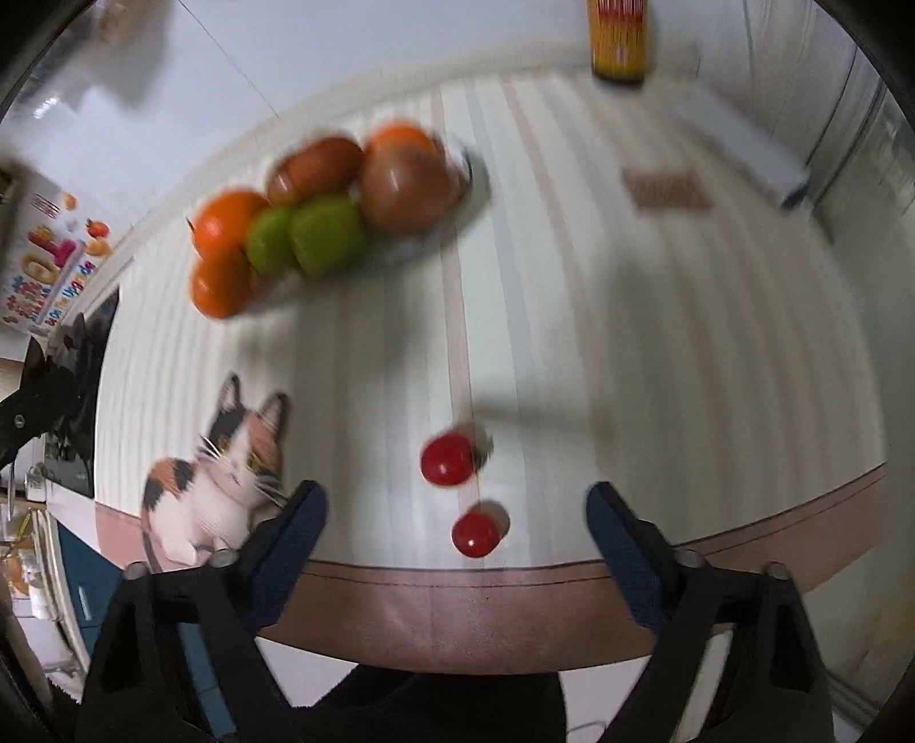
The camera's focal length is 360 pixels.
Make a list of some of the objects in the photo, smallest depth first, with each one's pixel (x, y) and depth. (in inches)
- red cherry tomato: [475, 535]; 7.0 in
- red cherry tomato: [449, 460]; 7.2 in
- brown fruit: [404, 191]; 7.3 in
- brown fruit: [329, 164]; 7.8 in
- green fruit: [327, 233]; 8.2 in
- brown rectangular patch: [682, 190]; 8.3 in
- orange fruit: [397, 134]; 8.4 in
- orange fruit: [222, 283]; 8.6 in
- orange fruit: [222, 225]; 9.1 in
- green fruit: [269, 251]; 9.1 in
- fruit plate: [386, 253]; 9.5 in
- calico cat figurine: [211, 502]; 9.8 in

